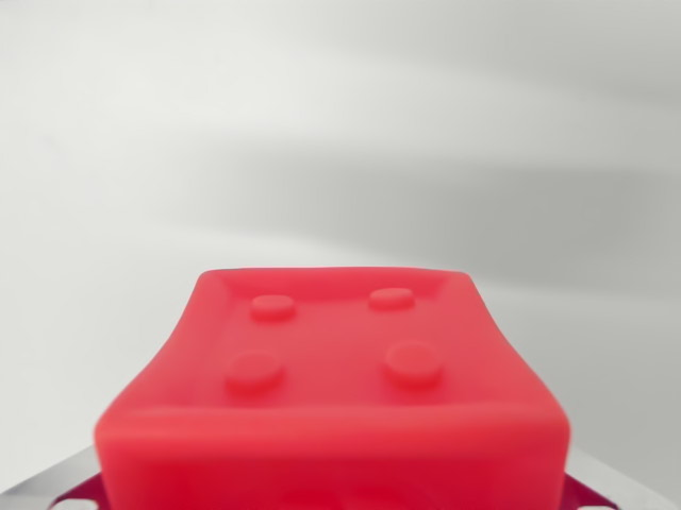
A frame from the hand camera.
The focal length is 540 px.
depth from camera for point (114, 57)
[A] 0.35 metres
[B] 0.14 metres
[C] 0.22 metres
[C]
How far does the camera sit from point (265, 232)?
[A] 0.24 metres
[B] 0.48 metres
[A]
Estimate the distance between the camera and point (468, 51).
[A] 0.14 metres
[B] 0.35 metres
[C] 0.22 metres
[C]
How far away from the viewer does point (82, 202) sit?
[A] 0.24 metres
[B] 0.85 metres
[C] 1.60 metres
[D] 0.45 metres
[A]
Please report the distance between the lens and point (397, 146).
[A] 0.23 metres
[B] 0.15 metres
[A]
